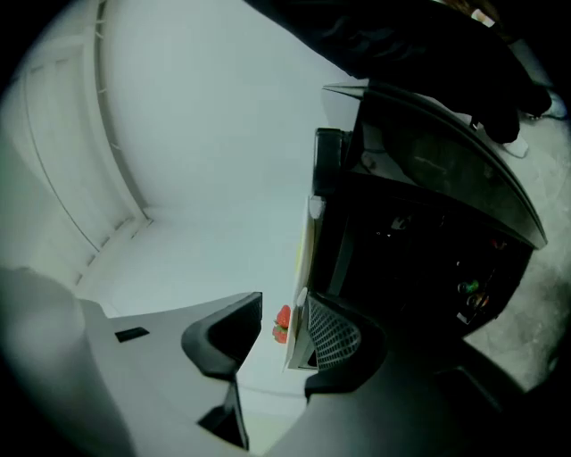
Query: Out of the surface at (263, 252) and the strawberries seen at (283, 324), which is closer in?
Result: The strawberries seen at (283, 324).
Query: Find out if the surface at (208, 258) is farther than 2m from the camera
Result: No.
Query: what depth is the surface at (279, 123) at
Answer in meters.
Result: It's roughly 0.580m from the lens.
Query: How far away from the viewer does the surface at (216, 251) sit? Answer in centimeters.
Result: 87.5cm.
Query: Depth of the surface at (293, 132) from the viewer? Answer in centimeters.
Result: The camera is 60.5cm from the surface at (293, 132).
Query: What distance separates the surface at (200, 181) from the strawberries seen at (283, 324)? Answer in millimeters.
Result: The distance is about 998mm.
